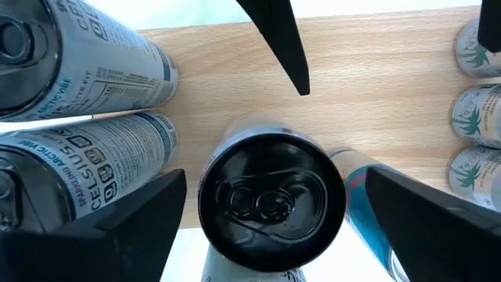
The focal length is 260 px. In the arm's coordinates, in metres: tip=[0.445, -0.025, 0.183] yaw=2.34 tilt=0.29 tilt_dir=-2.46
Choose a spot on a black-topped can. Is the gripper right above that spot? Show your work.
Black-topped can: pixel (269, 195)
Where the gripper would land: (274, 185)
Gap right in the picture ≈ -0.004 m
Gap up in the picture ≈ 0.001 m
Picture right, in the arm's axes = (cos(yaw), sin(yaw)) = (cos(2.34), sin(2.34)) = (-0.696, 0.718)
Picture up, in the arm's axes = (-sin(yaw), cos(yaw)) = (-0.718, -0.696)
Move = gap right × picture right + gap up × picture up = -0.004 × (-0.696, 0.718) + 0.001 × (-0.718, -0.696) = (0.002, -0.004) m
Goal = tip + move = (0.445, -0.025) + (0.002, -0.004) = (0.447, -0.029) m
Distance to move = √(0.002² + (-0.004)²) = 0.004 m
Lined up (within 0.02 m)? 0.004 < 0.02, so yes
